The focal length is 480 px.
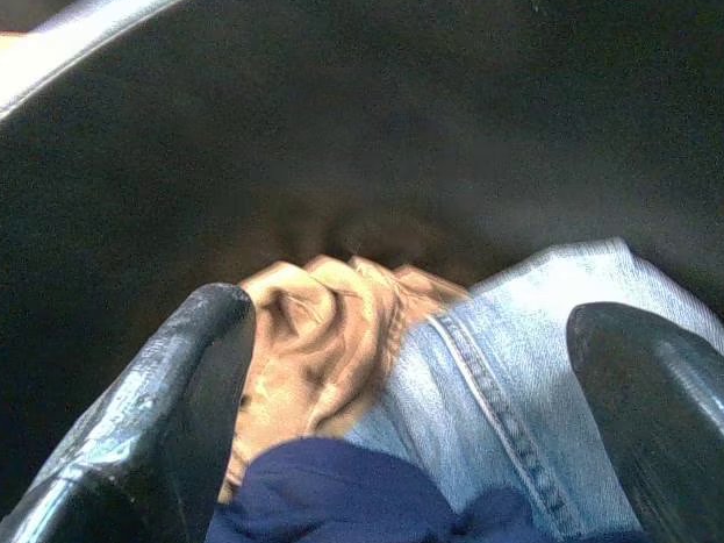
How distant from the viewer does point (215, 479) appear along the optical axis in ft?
0.250

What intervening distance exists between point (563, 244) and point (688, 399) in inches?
7.07

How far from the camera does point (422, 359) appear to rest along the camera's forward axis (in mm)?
227

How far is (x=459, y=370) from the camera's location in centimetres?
21.8

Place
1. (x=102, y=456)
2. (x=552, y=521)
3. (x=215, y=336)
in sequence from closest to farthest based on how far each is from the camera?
(x=102, y=456) → (x=215, y=336) → (x=552, y=521)

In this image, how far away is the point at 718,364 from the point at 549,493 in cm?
14.8

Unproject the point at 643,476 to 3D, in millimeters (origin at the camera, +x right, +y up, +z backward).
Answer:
(45, -33, -75)

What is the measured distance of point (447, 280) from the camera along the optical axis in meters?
0.261

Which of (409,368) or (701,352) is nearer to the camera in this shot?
(701,352)

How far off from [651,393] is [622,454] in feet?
0.052

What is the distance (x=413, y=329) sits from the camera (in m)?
0.237

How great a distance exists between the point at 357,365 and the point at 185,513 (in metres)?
0.158

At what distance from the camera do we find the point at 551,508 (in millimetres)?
188

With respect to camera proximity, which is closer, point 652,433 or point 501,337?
point 652,433

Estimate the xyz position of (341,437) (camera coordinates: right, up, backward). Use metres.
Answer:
(-0.009, -0.073, -0.209)

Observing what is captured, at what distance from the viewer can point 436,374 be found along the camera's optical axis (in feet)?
0.728

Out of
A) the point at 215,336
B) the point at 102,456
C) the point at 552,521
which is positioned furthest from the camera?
the point at 552,521

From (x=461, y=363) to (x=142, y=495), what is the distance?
6.99 inches

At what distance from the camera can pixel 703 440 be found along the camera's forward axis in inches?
2.42

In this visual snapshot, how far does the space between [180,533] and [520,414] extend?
0.172 m

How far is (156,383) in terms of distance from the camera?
0.064 metres

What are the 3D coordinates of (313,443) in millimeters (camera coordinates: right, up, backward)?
(-20, -70, -194)

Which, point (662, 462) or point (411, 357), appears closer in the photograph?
point (662, 462)
